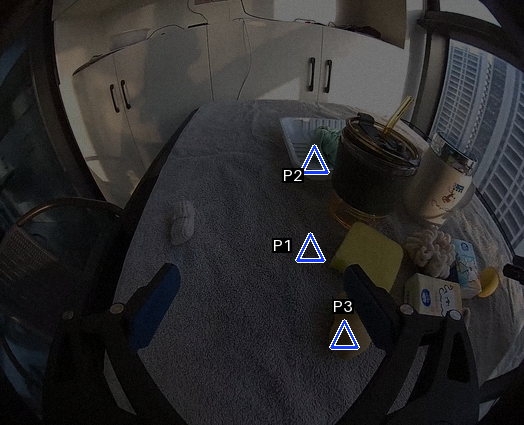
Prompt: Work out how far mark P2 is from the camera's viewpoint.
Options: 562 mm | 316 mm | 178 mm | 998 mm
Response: 316 mm

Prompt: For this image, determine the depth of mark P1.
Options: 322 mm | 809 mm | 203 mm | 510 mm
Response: 203 mm

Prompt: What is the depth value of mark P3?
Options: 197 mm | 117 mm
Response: 117 mm

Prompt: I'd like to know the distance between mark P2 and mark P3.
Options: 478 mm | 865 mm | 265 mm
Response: 265 mm

